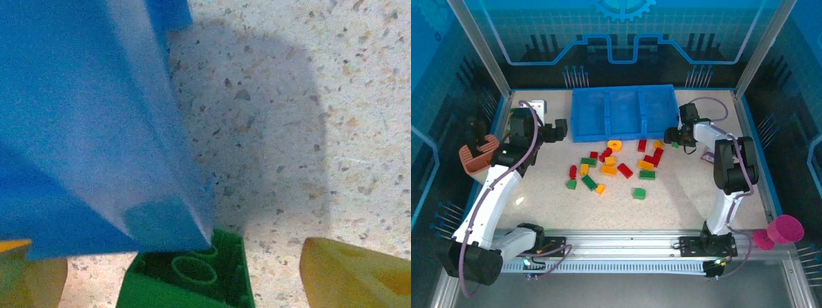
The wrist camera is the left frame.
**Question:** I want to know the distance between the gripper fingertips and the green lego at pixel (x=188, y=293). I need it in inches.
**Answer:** 0.8 in

